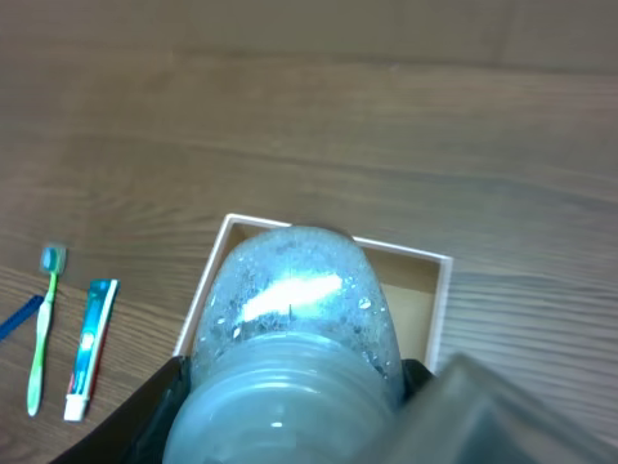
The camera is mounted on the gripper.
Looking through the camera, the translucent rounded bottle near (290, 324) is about 9 cm away.
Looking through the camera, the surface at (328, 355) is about 8 cm away.
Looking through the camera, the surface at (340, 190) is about 47 cm away.
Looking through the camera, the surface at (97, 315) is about 44 cm away.
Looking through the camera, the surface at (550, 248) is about 41 cm away.
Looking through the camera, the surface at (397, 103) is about 51 cm away.
